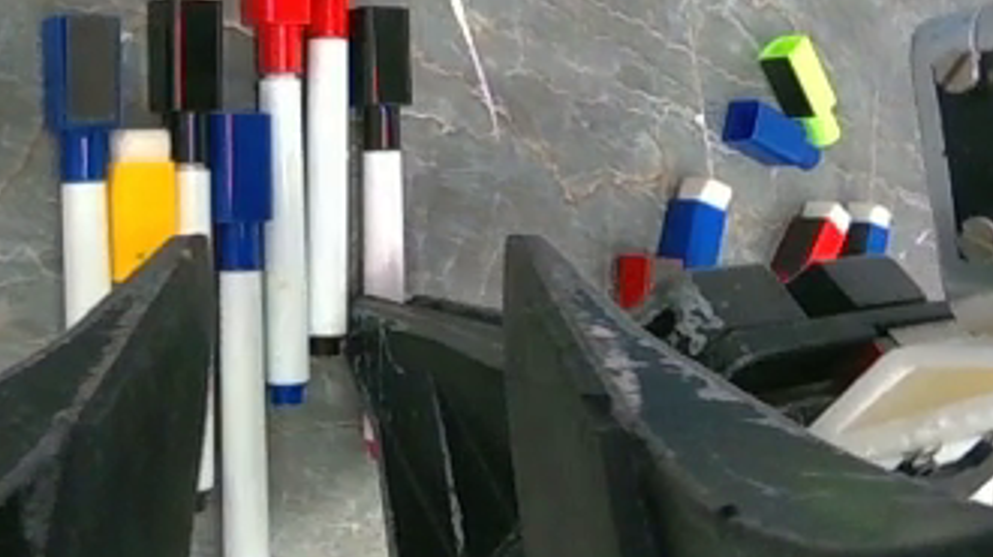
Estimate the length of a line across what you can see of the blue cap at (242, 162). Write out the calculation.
True span: about 2.3 cm
Edges: (242, 112), (242, 224)
Apparent span = 224 - 112 = 112 px
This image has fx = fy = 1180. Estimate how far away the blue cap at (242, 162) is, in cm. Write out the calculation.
Distance from the camera = focal length * true span / apparent span = 1180 * 2.3 / 112 = 24.2 cm
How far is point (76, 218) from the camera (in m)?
0.231
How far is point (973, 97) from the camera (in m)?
0.135
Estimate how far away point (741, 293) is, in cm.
16.9
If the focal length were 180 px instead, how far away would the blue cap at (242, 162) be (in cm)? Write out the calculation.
Distance from the camera = focal length * true span / apparent span = 180 * 2.3 / 112 = 3.7 cm
